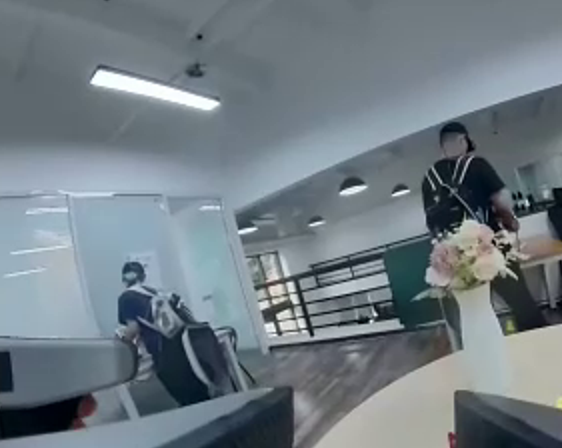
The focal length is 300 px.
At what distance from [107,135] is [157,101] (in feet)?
2.151

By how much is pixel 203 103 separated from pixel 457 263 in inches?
111.64

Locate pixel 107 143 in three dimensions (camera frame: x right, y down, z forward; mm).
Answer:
(-1937, -880, 3281)

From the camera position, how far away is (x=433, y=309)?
2.579 metres

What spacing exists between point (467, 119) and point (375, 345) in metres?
2.549

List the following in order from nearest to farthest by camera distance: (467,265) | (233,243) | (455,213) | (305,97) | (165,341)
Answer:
(467,265) → (455,213) → (165,341) → (305,97) → (233,243)

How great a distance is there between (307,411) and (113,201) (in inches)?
108.77

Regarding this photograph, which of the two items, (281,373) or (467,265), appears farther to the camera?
(281,373)

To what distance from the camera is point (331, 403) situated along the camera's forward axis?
2.027 m

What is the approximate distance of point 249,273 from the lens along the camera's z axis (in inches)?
165.55

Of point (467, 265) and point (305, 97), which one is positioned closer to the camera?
point (467, 265)

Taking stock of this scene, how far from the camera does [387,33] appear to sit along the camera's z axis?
9.501 feet

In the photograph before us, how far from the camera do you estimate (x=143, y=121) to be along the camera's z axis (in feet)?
11.788

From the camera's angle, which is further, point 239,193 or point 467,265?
point 239,193

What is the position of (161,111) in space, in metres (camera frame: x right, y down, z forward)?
(-1.454, -1.318, 3.575)

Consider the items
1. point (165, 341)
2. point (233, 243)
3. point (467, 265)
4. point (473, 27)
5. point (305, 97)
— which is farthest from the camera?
point (233, 243)

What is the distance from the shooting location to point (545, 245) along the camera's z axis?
1.592m

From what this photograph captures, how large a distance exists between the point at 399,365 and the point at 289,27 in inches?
138.83

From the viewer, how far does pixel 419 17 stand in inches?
105.04

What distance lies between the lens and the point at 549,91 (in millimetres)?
1981

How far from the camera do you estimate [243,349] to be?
387.7 centimetres

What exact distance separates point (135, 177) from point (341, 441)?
353.0 centimetres

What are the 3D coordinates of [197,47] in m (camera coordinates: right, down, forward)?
(-0.955, -1.835, 3.053)
